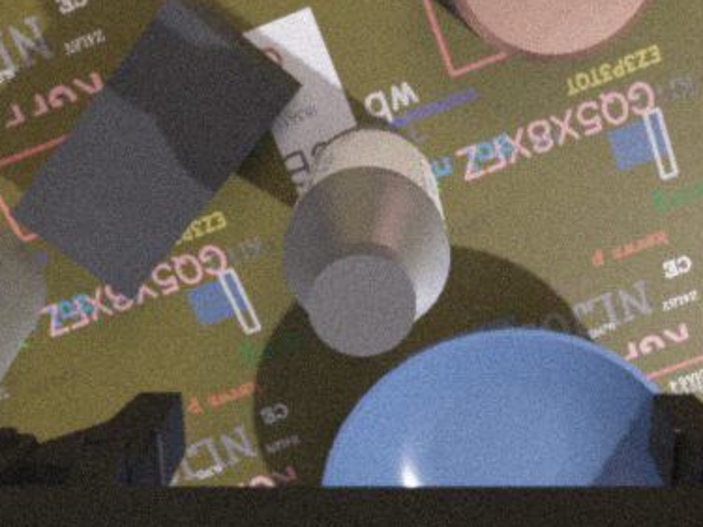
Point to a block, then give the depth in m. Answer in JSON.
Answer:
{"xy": [156, 145], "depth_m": 0.336}

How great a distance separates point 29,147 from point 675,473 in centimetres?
31.6

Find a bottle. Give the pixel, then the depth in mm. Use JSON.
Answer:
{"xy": [366, 240], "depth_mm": 251}

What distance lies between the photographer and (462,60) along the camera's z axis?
35.8 cm

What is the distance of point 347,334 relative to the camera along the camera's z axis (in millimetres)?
242

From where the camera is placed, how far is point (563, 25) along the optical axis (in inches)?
12.51

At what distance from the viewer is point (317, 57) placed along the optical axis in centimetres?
36.0

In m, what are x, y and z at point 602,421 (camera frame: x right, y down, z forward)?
(0.118, 0.074, 0.397)

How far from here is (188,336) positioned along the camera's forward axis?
1.319ft

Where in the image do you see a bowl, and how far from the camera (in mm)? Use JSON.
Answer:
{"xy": [501, 417], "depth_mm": 405}

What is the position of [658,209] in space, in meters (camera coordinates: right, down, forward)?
(0.137, -0.024, 0.374)

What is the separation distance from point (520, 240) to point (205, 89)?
15.0 cm

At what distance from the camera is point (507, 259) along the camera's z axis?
1.260 feet

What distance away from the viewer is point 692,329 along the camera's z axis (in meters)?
0.391

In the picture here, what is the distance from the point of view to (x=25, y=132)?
0.376 meters

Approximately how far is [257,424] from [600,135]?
0.680 ft
